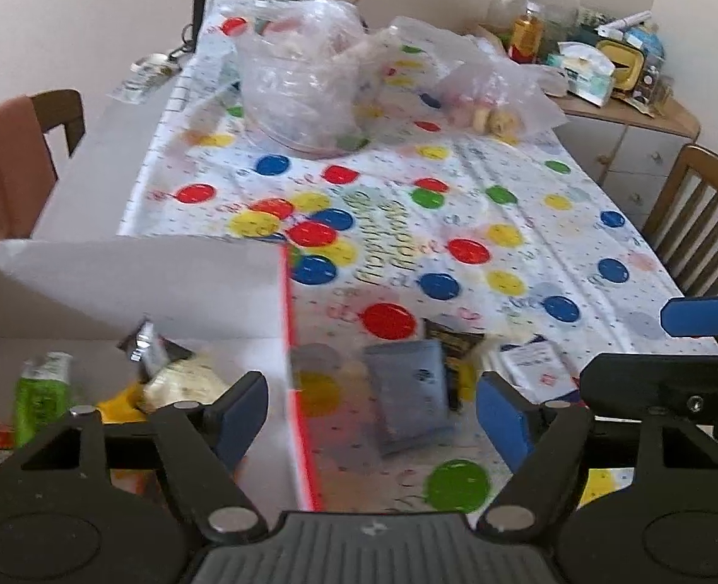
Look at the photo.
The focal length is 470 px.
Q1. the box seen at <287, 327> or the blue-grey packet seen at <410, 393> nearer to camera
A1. The box.

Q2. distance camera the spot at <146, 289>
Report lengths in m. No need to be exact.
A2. 0.33m.

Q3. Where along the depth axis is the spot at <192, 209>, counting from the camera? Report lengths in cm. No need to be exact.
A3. 49cm.

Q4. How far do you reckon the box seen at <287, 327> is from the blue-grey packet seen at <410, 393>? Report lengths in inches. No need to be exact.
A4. 5in.

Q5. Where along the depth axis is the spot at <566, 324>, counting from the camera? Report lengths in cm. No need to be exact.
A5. 45cm.

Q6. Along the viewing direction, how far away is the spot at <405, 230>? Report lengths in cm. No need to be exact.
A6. 52cm.

